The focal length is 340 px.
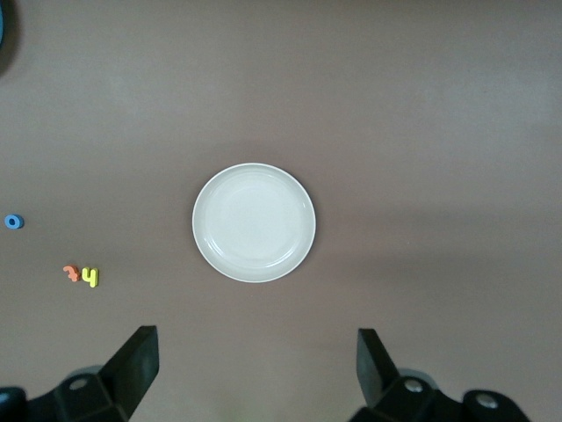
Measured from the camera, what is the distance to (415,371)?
0.62m

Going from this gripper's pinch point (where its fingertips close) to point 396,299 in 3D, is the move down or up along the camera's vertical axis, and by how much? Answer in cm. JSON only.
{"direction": "down", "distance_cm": 9.4}

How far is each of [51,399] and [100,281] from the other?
56.3 cm

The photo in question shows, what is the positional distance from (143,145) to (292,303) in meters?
0.37

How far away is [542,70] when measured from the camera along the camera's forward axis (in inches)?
20.31

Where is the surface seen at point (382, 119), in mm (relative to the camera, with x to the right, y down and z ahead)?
(156, -147, 535)

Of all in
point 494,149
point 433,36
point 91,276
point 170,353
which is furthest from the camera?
point 170,353

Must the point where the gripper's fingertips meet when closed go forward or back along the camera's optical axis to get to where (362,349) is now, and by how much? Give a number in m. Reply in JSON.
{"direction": "back", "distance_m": 0.026}

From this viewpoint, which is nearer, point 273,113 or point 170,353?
point 273,113

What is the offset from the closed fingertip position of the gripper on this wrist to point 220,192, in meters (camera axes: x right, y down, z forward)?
(-0.091, -0.093, 0.391)

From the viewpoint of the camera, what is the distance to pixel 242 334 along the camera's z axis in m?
0.62

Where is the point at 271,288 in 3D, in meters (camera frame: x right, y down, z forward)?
(-0.020, 0.134, 0.599)

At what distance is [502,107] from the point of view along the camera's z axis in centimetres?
52.8

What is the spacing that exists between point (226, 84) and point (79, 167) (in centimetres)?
28.0

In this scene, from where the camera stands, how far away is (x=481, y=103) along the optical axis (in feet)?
1.73

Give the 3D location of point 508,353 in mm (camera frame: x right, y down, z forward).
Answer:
(415, 260, 619)

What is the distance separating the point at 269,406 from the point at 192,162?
48.1cm

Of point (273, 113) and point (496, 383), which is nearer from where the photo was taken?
point (273, 113)

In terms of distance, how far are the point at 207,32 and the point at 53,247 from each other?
44.7cm

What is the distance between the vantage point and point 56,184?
0.56 meters

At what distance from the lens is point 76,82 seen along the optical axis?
1.732 feet

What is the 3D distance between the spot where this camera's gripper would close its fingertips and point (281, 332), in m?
0.48

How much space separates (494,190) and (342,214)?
0.25m

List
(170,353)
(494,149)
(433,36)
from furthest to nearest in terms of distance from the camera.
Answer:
(170,353), (494,149), (433,36)

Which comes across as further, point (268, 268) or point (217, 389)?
point (217, 389)

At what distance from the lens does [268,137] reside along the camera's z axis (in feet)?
1.78

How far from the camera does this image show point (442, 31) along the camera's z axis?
506 millimetres
